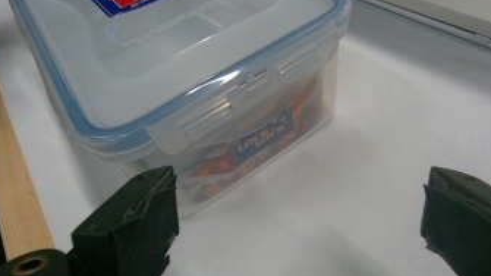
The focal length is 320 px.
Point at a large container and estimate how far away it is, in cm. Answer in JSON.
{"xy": [183, 78], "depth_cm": 11.7}
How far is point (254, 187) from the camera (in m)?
0.168
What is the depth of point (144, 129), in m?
0.105
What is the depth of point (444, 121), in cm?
17.6
